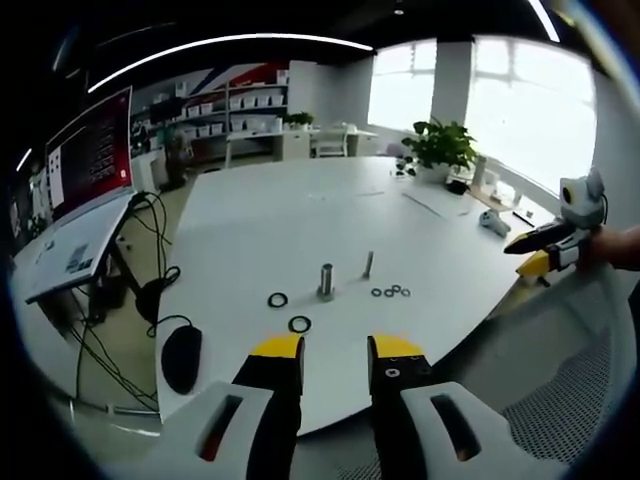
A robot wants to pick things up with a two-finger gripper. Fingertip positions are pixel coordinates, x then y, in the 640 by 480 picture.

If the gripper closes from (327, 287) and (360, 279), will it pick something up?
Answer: No

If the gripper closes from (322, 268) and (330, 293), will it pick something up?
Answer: Yes

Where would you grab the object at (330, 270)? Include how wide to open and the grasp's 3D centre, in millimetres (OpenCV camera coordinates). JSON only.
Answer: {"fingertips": [[314, 280], [338, 281]], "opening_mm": 40, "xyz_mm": [-11, 65, 351]}

